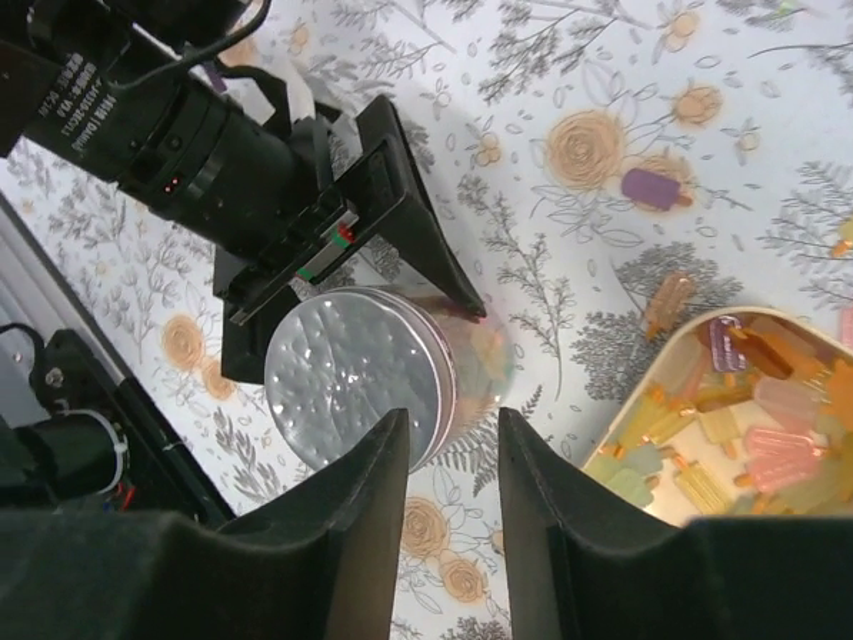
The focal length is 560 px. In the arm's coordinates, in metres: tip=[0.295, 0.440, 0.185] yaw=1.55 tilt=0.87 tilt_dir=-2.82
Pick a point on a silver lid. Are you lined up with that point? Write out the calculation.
Silver lid: at (350, 360)
Where the gripper would land if it went straight down: (569, 364)
Offset right in the picture ≈ -0.071 m
Offset up in the picture ≈ 0.009 m
Picture right, in the arm's axes = (cos(yaw), sin(yaw)) = (cos(1.55), sin(1.55)) = (0.021, 1.000)
Picture up, in the arm's axes = (-sin(yaw), cos(yaw)) = (-1.000, 0.021)
Move = offset right × picture right + offset up × picture up = -0.071 × (0.021, 1.000) + 0.009 × (-1.000, 0.021) = (-0.010, -0.071) m
Goal = tip + move = (0.295, 0.440) + (-0.010, -0.071) = (0.285, 0.369) m
Distance to move = √((-0.010)² + (-0.071)²) = 0.072 m
Lined up (within 0.02 m)? 0.072 ≥ 0.02, so no
